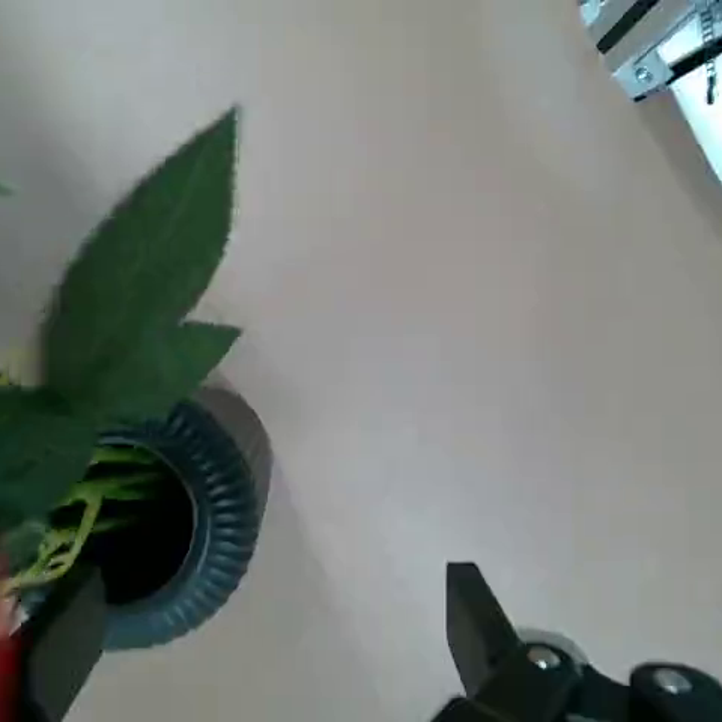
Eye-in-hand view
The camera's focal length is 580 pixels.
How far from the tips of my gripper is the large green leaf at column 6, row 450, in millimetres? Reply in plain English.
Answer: Distance from the claw tips to the large green leaf at column 6, row 450 is estimated at 78 millimetres.
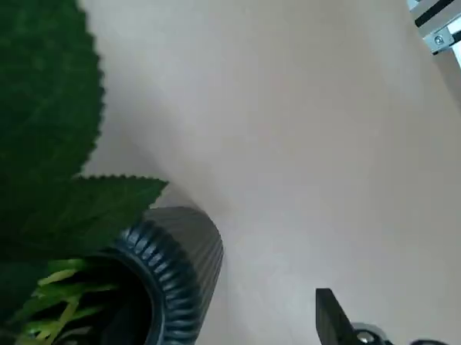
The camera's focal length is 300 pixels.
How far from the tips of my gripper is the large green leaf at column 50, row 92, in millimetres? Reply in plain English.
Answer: Distance from the claw tips to the large green leaf at column 50, row 92 is estimated at 118 millimetres.
